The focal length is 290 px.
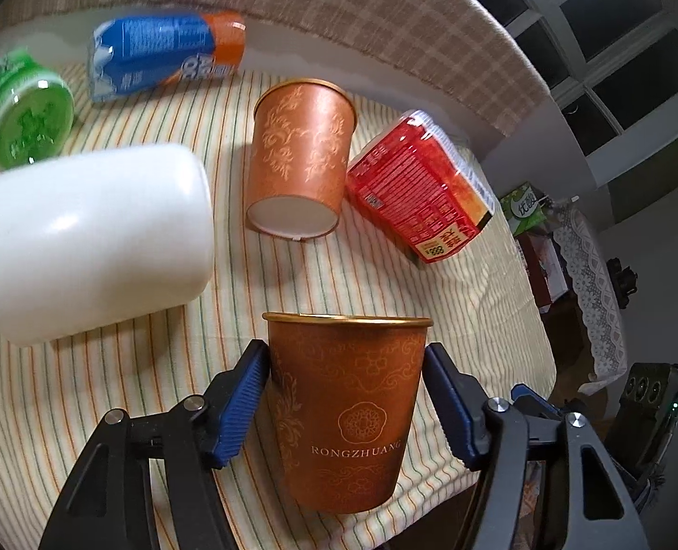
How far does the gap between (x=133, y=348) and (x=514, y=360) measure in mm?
339

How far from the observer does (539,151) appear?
1.637ft

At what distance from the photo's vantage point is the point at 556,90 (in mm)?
1220

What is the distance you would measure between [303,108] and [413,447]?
231 millimetres

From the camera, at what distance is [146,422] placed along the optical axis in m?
0.071

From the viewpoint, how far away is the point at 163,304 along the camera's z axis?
0.348 feet

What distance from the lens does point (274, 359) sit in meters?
0.109

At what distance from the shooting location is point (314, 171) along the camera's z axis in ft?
0.470

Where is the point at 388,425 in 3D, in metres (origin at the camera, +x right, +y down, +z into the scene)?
(0.018, 0.056, 0.096)

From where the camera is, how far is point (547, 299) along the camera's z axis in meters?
0.580

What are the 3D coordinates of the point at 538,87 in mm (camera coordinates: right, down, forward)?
(316, -299, 305)

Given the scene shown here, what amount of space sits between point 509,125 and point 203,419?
53.9 centimetres

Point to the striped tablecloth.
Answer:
(106,398)

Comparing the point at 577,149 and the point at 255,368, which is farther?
the point at 577,149

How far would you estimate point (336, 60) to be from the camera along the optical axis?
0.828 ft

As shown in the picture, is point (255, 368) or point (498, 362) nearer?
point (255, 368)

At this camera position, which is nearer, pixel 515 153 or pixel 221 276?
pixel 221 276

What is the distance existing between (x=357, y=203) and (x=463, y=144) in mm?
307

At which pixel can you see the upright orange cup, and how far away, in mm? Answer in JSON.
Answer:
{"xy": [348, 413], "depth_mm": 92}
